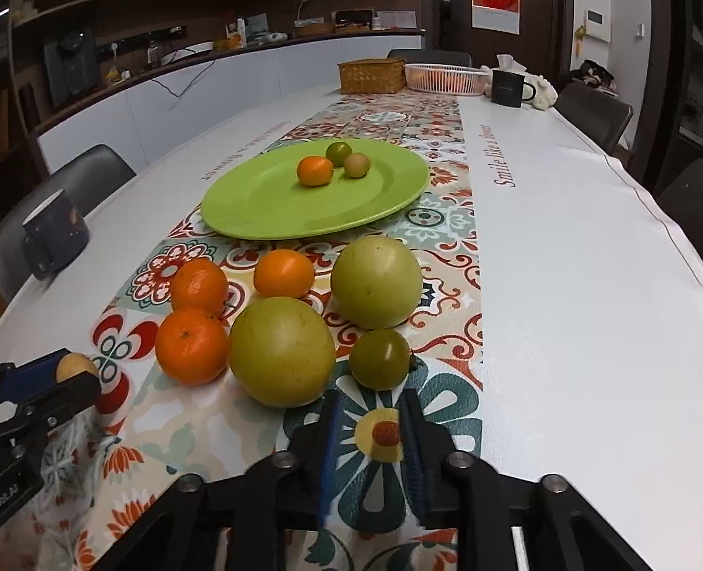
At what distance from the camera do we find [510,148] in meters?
0.39

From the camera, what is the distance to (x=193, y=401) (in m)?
0.15

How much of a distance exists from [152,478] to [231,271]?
0.15 metres

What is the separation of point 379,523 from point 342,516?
16 mm

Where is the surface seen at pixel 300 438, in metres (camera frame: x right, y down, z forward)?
(-0.015, 0.044, 0.086)

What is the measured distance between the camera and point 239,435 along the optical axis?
0.441 feet

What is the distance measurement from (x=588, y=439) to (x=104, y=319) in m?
0.34

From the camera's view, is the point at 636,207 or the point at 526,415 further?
the point at 636,207

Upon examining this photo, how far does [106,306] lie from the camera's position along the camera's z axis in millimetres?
219

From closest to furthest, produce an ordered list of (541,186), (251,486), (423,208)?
(251,486) → (423,208) → (541,186)

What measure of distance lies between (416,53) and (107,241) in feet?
4.34

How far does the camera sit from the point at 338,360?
0.532 feet

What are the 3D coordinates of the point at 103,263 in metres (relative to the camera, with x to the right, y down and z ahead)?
(-0.274, -0.031, 0.275)

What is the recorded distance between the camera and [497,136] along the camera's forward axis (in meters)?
0.43

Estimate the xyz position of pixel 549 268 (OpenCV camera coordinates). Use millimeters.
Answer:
(143, -15, 201)

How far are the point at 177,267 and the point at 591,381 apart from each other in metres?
0.30

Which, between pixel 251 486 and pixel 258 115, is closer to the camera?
pixel 251 486

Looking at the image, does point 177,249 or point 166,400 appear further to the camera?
point 177,249

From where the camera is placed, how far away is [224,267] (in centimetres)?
23.2

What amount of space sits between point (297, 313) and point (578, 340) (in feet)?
0.52

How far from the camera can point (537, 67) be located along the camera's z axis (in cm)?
157.6

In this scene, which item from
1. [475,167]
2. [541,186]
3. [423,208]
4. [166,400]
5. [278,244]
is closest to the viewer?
[166,400]

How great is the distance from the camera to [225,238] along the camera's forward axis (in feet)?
0.86
